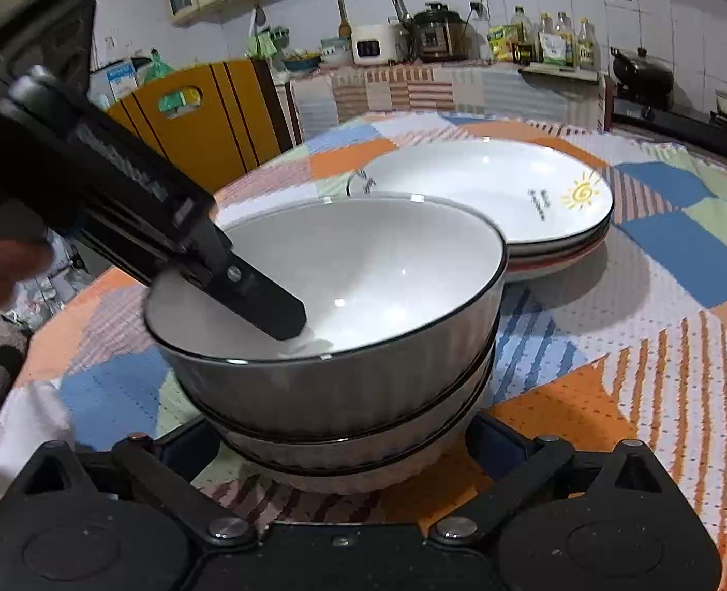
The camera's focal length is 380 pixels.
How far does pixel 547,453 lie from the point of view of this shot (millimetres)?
It's about 78 mm away.
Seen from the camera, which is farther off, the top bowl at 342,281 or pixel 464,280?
The top bowl at 342,281 is further away.
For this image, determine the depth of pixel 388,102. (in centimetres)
Somewhere near 143 cm.
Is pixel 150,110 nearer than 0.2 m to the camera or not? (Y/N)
N
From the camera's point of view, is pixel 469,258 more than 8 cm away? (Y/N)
Y
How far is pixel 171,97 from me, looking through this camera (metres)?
About 0.60 m from the camera.
